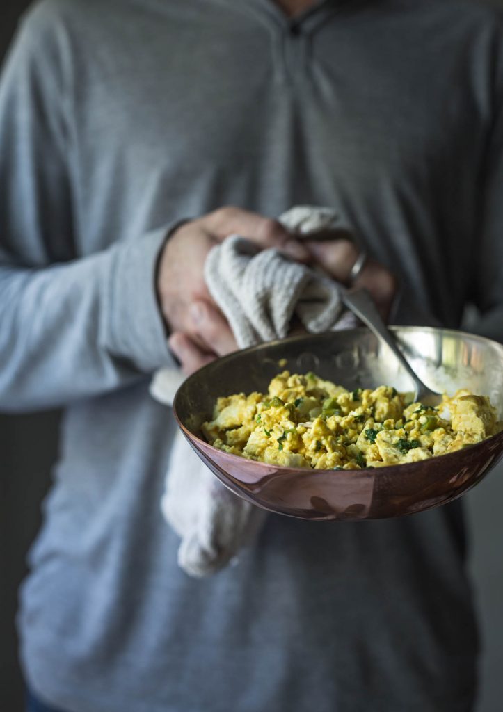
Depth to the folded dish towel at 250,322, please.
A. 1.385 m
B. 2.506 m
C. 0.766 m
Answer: C.
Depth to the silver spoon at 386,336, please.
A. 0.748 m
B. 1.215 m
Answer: A.
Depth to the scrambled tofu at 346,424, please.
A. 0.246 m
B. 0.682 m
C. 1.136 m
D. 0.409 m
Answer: B.
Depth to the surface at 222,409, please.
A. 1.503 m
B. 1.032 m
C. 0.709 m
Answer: C.
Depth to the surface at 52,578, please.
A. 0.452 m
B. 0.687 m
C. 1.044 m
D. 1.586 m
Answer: C.
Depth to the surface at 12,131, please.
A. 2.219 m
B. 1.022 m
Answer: B.
